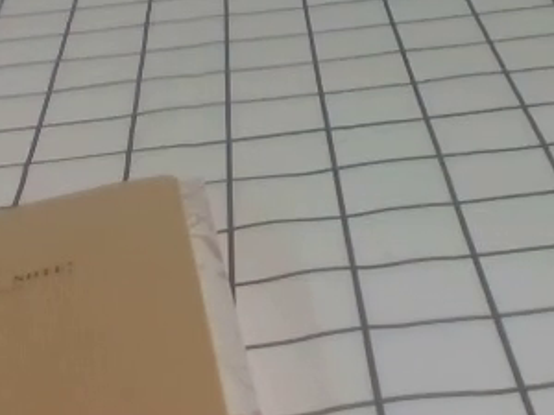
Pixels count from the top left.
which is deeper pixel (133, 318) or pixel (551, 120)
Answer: pixel (551, 120)
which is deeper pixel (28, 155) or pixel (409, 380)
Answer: pixel (28, 155)
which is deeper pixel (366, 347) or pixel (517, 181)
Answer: pixel (517, 181)
